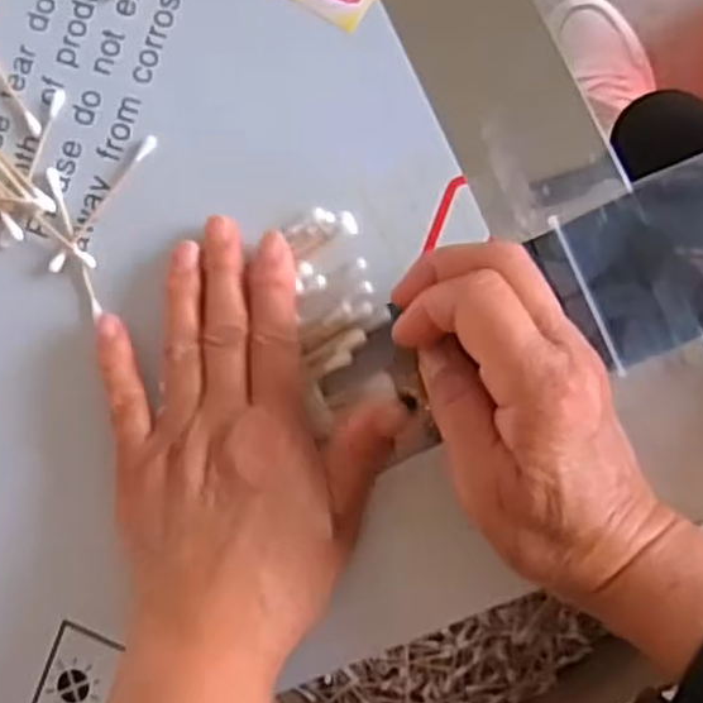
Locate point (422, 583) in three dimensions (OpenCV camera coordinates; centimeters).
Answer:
(2.8, 9.2, 38.2)

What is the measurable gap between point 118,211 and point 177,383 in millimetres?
83

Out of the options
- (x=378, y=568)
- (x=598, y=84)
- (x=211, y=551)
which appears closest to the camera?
(x=211, y=551)

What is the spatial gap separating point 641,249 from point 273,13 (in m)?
0.181

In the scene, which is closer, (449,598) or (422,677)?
(449,598)

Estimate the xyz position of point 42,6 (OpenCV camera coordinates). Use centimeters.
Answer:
(-13.9, -15.5, 39.0)

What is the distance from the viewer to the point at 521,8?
1.196ft

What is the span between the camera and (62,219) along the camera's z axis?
39.0cm

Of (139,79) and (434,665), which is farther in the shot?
(434,665)

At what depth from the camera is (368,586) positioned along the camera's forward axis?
380 mm

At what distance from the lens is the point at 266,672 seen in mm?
334

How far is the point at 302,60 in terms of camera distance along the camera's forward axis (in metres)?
0.379

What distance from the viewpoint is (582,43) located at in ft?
2.459

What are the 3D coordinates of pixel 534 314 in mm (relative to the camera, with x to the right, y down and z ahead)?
(62, -13, 314)

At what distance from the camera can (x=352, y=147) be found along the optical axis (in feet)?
1.243

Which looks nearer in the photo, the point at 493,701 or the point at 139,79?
the point at 139,79

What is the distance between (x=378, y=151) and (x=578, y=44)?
1.465ft

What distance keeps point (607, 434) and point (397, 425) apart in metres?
0.081

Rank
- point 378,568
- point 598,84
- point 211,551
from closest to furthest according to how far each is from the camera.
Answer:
point 211,551
point 378,568
point 598,84

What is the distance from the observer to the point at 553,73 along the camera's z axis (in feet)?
1.194

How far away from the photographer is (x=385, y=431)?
356 mm

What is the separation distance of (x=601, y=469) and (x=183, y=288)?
17.5cm

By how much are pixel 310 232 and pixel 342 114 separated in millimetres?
52
